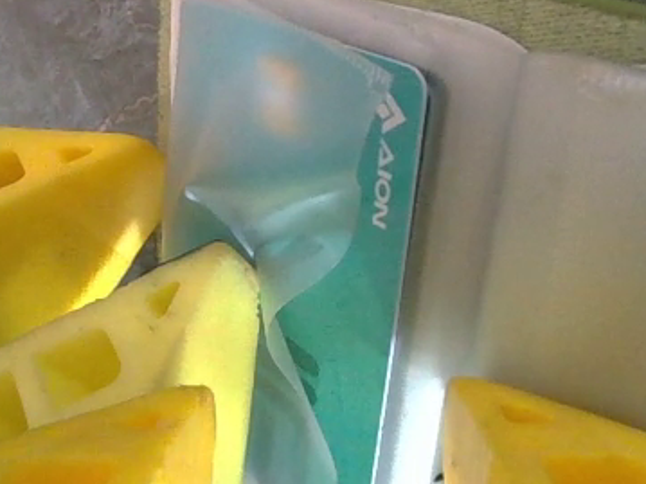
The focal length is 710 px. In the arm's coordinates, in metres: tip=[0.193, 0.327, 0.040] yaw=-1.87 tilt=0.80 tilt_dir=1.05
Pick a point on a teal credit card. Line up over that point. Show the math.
Teal credit card: at (337, 324)
Spot straight below the gripper: (383, 374)
Error right in the picture: about -0.009 m
Error up in the picture: about 0.005 m
Picture right, in the arm's axes = (cos(yaw), sin(yaw)) = (cos(-1.87), sin(-1.87)) = (-0.295, -0.956)
Picture up, in the arm's axes = (-sin(yaw), cos(yaw)) = (0.956, -0.295)
Move = error right * picture right + error up * picture up = -0.009 * (-0.295, -0.956) + 0.005 * (0.956, -0.295) = (0.007, 0.007) m
Goal = tip + move = (0.193, 0.327) + (0.007, 0.007) = (0.200, 0.334) m
Length of the move = sqrt(0.007^2 + 0.007^2) = 0.010 m
Lined up already (within 0.02 m)? 0.010 < 0.02, so yes
